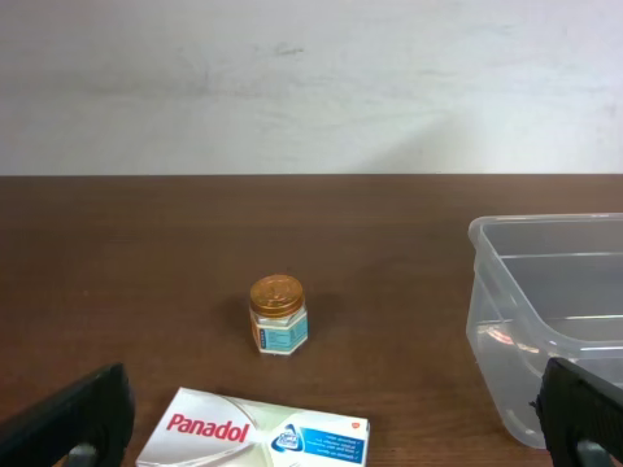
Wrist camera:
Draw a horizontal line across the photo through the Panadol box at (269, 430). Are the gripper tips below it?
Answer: Nope.
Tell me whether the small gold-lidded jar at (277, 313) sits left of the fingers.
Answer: Yep.
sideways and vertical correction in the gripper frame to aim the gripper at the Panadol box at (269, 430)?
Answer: 1.6in to the left and 5.2in down.
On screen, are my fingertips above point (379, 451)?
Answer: Yep.
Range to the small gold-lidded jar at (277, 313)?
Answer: About 11.8in.
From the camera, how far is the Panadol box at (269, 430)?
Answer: About 9.4in.
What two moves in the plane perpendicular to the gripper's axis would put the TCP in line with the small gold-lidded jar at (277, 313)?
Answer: 1.7in to the left and 4.4in down.
